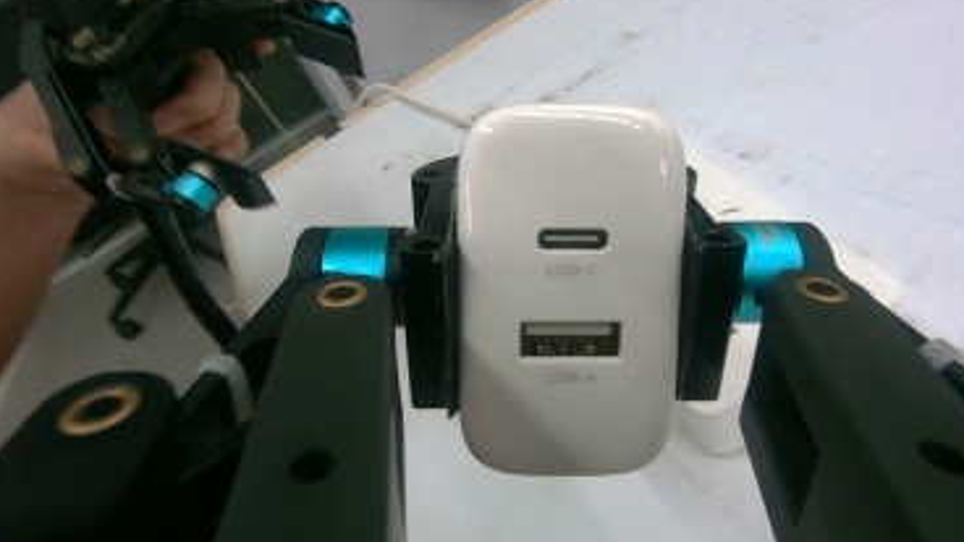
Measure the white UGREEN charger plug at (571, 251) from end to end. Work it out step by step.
Physical size ~ 5.9 cm
Endpoints: (571, 106), (571, 472)
Apparent size = 472 - 106 = 366 px
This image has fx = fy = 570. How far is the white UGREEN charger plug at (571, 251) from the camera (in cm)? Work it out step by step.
Distance from the camera = focal length * physical size / apparent size = 570 * 5.9 / 366 = 9.2 cm
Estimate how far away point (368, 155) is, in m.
0.518
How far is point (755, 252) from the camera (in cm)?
8.9
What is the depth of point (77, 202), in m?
0.321
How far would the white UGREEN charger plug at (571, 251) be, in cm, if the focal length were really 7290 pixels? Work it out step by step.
Distance from the camera = focal length * physical size / apparent size = 7290 * 5.9 / 366 = 117.5 cm
